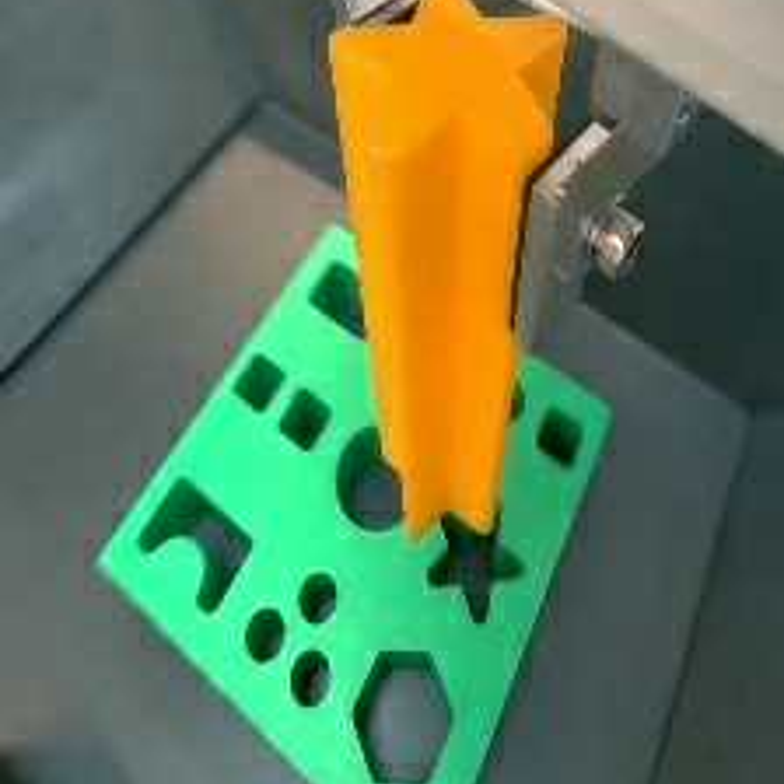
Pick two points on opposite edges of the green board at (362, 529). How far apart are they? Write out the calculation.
Actual size: about 22.8 cm
Edge pixels: (196, 418), (525, 638)
Apparent size = sqrt((525 - 196)^2 + (638 - 418)^2) = 396 px
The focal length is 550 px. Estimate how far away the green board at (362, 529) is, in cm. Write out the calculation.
Depth = focal length * actual size / apparent size = 550 * 22.8 / 396 = 31.7 cm
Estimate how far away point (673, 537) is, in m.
0.377
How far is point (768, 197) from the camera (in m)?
0.326
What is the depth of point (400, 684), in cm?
33.6
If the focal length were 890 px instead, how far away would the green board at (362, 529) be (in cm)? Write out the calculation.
Depth = focal length * actual size / apparent size = 890 * 22.8 / 396 = 51.2 cm
